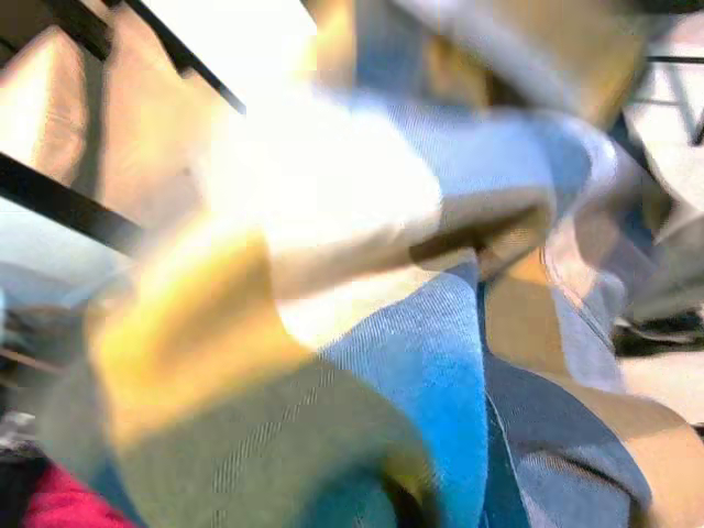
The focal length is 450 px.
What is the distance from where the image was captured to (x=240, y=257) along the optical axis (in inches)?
2.75

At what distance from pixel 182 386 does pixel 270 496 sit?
2.1 cm

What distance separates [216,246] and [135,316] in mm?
16

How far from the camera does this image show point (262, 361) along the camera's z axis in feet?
0.229

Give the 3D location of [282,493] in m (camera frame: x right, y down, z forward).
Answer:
(-0.010, 0.034, 0.064)

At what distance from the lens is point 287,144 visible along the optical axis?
8.3 centimetres

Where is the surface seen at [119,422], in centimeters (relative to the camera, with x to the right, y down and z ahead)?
(-3.5, 2.4, 6.6)

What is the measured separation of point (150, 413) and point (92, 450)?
0.011 meters

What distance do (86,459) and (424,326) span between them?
0.183ft

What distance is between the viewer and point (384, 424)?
6.5 centimetres

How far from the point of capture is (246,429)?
0.065 m

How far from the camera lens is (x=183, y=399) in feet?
0.216

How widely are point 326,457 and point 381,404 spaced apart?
0.011m

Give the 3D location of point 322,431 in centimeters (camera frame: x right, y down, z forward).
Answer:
(-0.5, 2.5, 6.5)

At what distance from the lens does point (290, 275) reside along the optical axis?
0.073 meters

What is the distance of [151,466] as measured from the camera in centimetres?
6.6

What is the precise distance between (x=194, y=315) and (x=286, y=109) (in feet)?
0.146

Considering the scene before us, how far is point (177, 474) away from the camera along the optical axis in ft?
0.215
